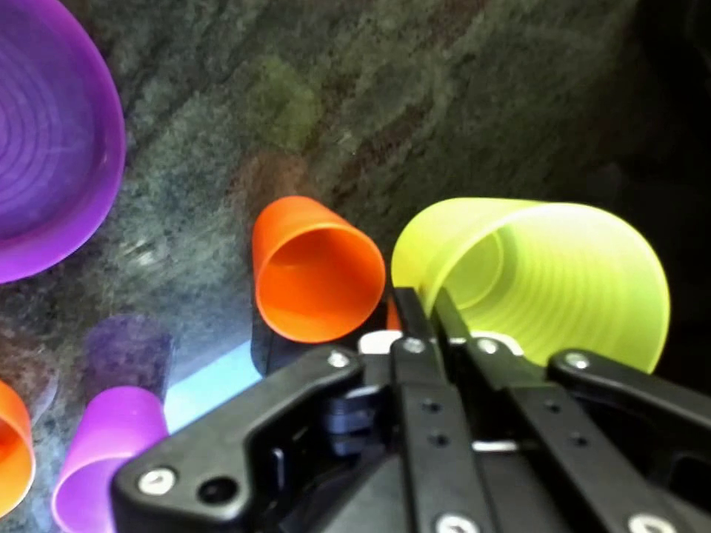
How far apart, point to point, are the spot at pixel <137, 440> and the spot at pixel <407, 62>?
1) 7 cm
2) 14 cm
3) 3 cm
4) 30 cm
4) 30 cm
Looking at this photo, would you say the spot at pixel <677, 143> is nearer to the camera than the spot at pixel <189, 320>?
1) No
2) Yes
1) No
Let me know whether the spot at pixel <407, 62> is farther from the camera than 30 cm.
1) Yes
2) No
1) Yes
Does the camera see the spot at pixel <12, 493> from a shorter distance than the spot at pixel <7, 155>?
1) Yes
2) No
2) No
